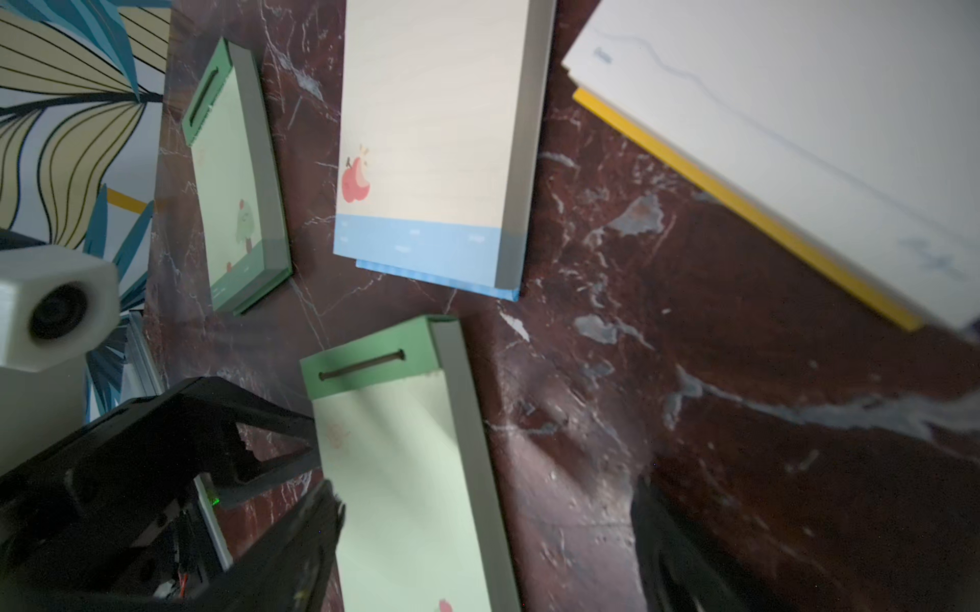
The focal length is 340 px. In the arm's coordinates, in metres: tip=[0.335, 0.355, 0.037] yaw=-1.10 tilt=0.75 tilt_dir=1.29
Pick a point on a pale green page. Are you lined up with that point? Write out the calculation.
Pale green page: pixel (410, 564)
Spot straight below the gripper: (529, 460)
Offset right in the picture ~ -0.044 m
Offset up in the picture ~ -0.044 m
Picture right, in the arm's axes = (cos(yaw), sin(yaw)) = (cos(-1.10), sin(-1.10)) = (0.454, -0.891)
Picture up, in the arm's axes = (-sin(yaw), cos(yaw)) = (0.891, 0.454)
Move = offset right * picture right + offset up * picture up = -0.044 * (0.454, -0.891) + (-0.044) * (0.891, 0.454) = (-0.059, 0.019) m
Target = tip + move = (0.335, 0.355) + (-0.059, 0.019) = (0.276, 0.374) m
Length of the move = sqrt((-0.059)**2 + 0.019**2) = 0.062 m
Lined up (within 0.02 m)? 0.062 >= 0.02, so no
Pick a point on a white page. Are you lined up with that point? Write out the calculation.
White page: pixel (818, 100)
Spot straight below the gripper: (529, 460)
Offset right in the picture ~ 0.069 m
Offset up in the picture ~ 0.085 m
Picture right, in the arm's axes = (cos(yaw), sin(yaw)) = (cos(-1.10), sin(-1.10)) = (0.454, -0.891)
Picture up, in the arm's axes = (-sin(yaw), cos(yaw)) = (0.891, 0.454)
Move = offset right * picture right + offset up * picture up = 0.069 * (0.454, -0.891) + 0.085 * (0.891, 0.454) = (0.107, -0.023) m
Target = tip + move = (0.335, 0.355) + (0.107, -0.023) = (0.442, 0.332) m
Length of the move = sqrt(0.107**2 + (-0.023)**2) = 0.109 m
Lined up (within 0.02 m)? 0.109 >= 0.02, so no
